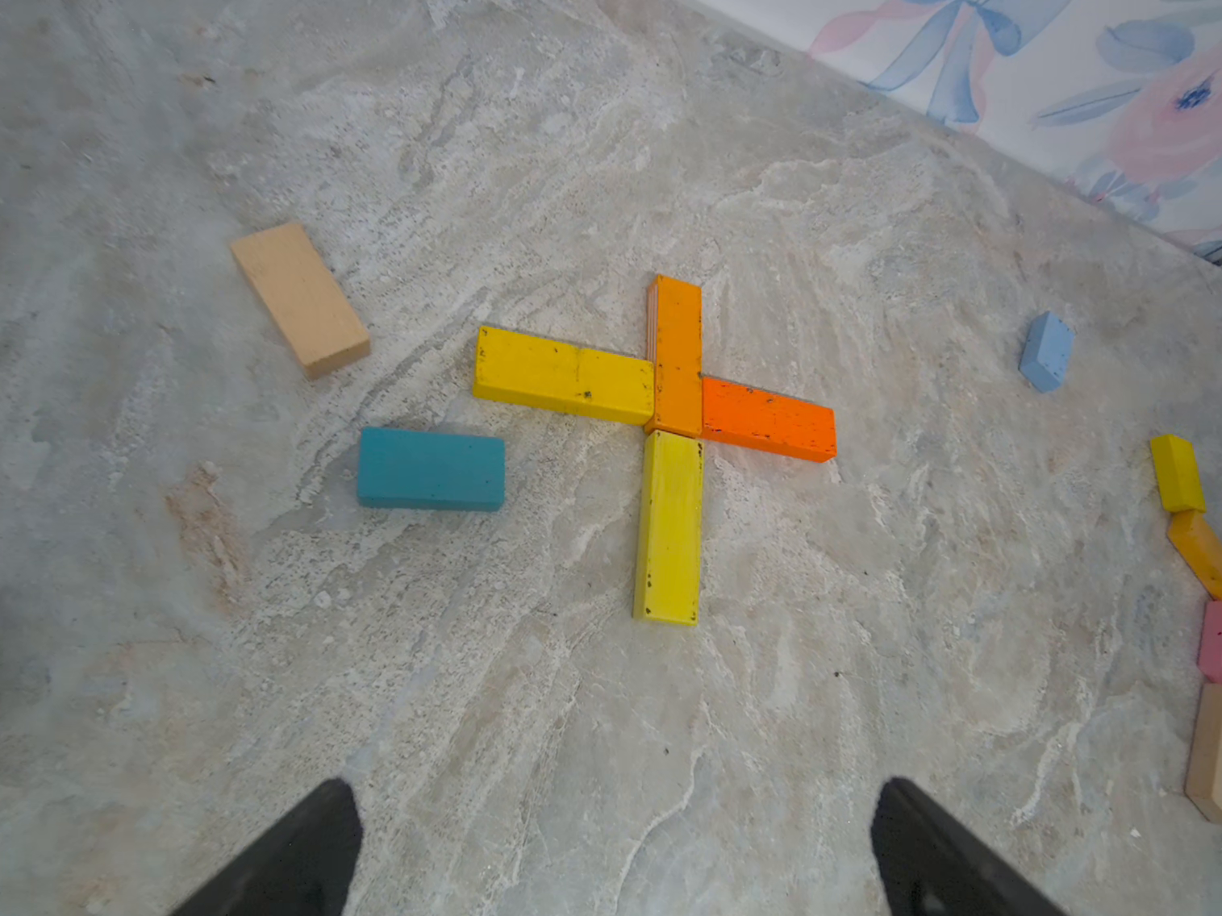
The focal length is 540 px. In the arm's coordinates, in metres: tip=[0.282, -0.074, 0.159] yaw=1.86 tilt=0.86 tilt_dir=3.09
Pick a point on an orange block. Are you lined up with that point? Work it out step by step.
Orange block: at (752, 418)
Spot straight below the gripper: (496, 733)
Gap right in the image ≈ 0.126 m
Gap up in the image ≈ 0.147 m
Image right, in the arm's axes = (cos(yaw), sin(yaw)) = (cos(1.86), sin(1.86)) = (-0.285, 0.958)
Image up, in the arm's axes = (-sin(yaw), cos(yaw)) = (-0.958, -0.285)
Move = gap right × image right + gap up × image up = 0.126 × (-0.285, 0.958) + 0.147 × (-0.958, -0.285) = (-0.177, 0.079) m
Target = tip + move = (0.282, -0.074) + (-0.177, 0.079) = (0.105, 0.005) m
Distance to move = √((-0.177)² + 0.079²) = 0.194 m
Lined up (within 0.02 m)? 0.194 ≥ 0.02, so no
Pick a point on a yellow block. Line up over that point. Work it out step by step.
Yellow block: at (531, 371)
Spot straight below the gripper: (496, 733)
Gap right in the image ≈ 0.003 m
Gap up in the image ≈ 0.149 m
Image right, in the arm's axes = (cos(yaw), sin(yaw)) = (cos(1.86), sin(1.86)) = (-0.285, 0.958)
Image up, in the arm's axes = (-sin(yaw), cos(yaw)) = (-0.958, -0.285)
Move = gap right × image right + gap up × image up = 0.003 × (-0.285, 0.958) + 0.149 × (-0.958, -0.285) = (-0.144, -0.040) m
Target = tip + move = (0.282, -0.074) + (-0.144, -0.040) = (0.138, -0.114) m
Distance to move = √((-0.144)² + (-0.040)²) = 0.149 m
Lined up before moving (within 0.02 m)? 0.149 ≥ 0.02, so no
